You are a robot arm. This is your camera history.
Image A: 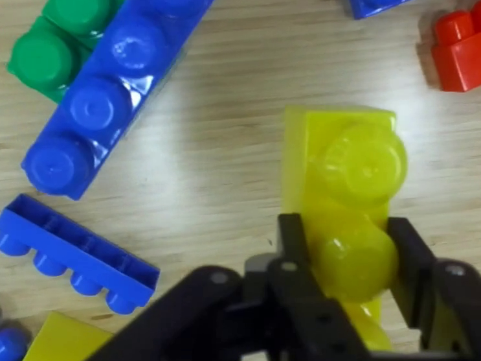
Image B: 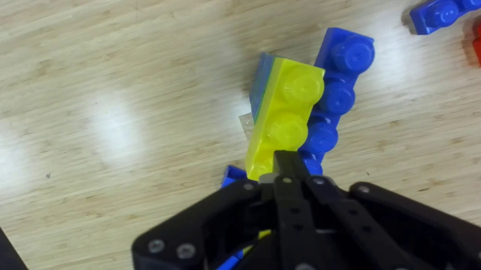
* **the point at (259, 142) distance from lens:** 19.5 cm
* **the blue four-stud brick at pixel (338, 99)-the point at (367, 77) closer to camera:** The blue four-stud brick at pixel (338, 99)
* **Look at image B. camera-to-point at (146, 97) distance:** 37.2 cm
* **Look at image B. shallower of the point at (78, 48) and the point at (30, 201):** The point at (78, 48)
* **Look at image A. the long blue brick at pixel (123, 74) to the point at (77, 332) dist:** 25.7 cm
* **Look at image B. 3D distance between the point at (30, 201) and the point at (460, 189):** 65.4 cm
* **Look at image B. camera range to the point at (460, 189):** 41.0 cm
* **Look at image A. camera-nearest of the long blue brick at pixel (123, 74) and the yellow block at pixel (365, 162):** The yellow block
